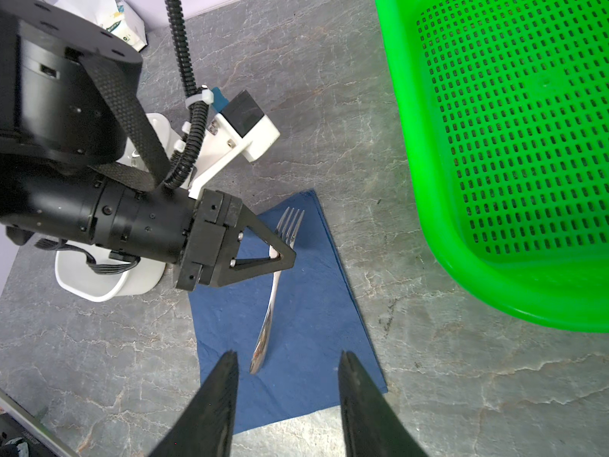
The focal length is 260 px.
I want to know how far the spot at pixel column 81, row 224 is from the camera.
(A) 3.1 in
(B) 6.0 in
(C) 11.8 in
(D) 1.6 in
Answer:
B
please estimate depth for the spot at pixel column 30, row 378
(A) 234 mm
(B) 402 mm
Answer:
B
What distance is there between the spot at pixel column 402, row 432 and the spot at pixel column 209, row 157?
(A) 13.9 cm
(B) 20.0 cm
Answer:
B
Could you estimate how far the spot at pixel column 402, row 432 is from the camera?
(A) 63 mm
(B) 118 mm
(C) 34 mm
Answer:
A
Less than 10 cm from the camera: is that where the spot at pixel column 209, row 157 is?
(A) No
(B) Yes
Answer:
A
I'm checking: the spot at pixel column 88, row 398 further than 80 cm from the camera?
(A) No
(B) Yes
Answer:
A
